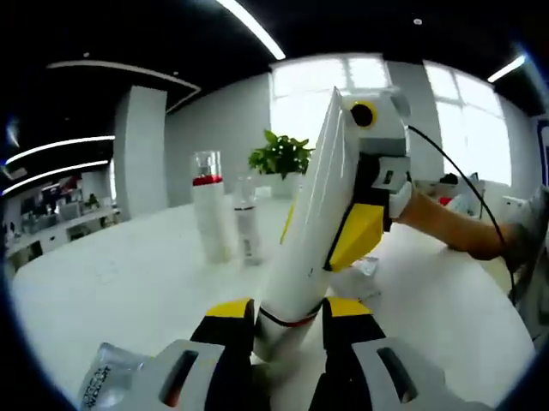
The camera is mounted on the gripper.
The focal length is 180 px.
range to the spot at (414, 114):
165.3 centimetres
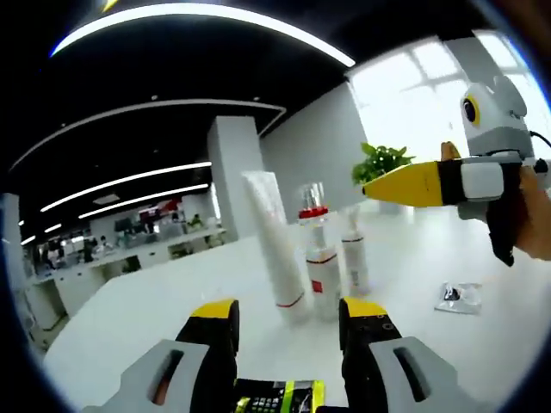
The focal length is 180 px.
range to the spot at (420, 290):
17.9 centimetres
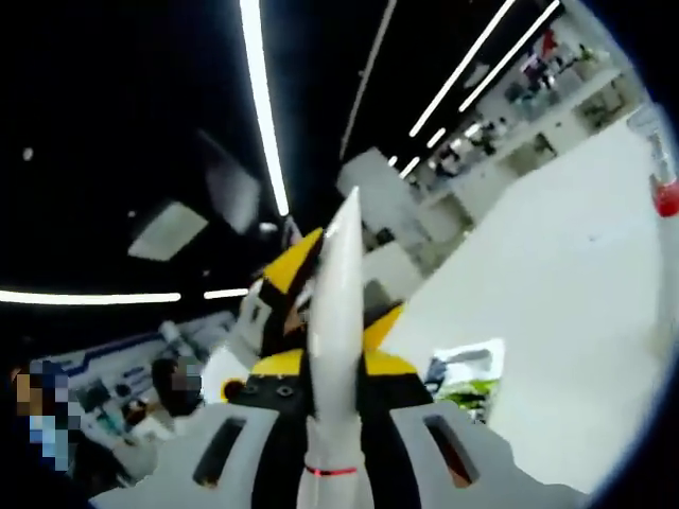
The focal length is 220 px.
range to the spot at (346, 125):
353.6 centimetres
